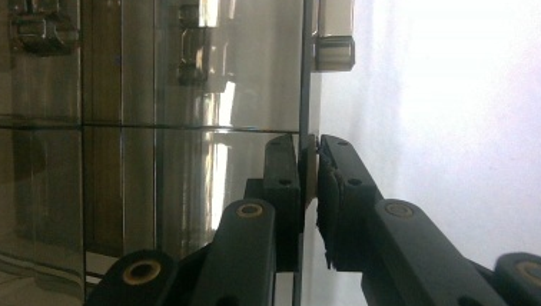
Question: what is distance of the spot at pixel column 461, row 126 to the camera
1. 195mm
2. 129mm
3. 85mm
Answer: 2

Question: How far is the spot at pixel column 464, row 100 from where the picture was taken?
1. 72mm
2. 128mm
Answer: 2

Question: depth of the latch @ column 335, row 25
1. 494mm
2. 86mm
3. 154mm
4. 275mm
Answer: 2

Question: Report the depth value at the spot at pixel column 418, row 229.
1. 36mm
2. 65mm
Answer: 2

Question: How distant is the latch @ column 335, row 25 from the spot at pixel column 395, row 195?
1. 44mm
2. 86mm
3. 23mm
Answer: 2

Question: So how far away from us is the spot at pixel column 437, row 103 in this picture?
1. 131mm
2. 32mm
3. 64mm
Answer: 1

Question: Depth reading at the spot at pixel column 474, row 17?
1. 49mm
2. 78mm
3. 124mm
Answer: 3

Question: How far away does the spot at pixel column 395, row 195 sit from the point where this was shot?
1. 1337mm
2. 139mm
3. 296mm
4. 629mm
Answer: 2

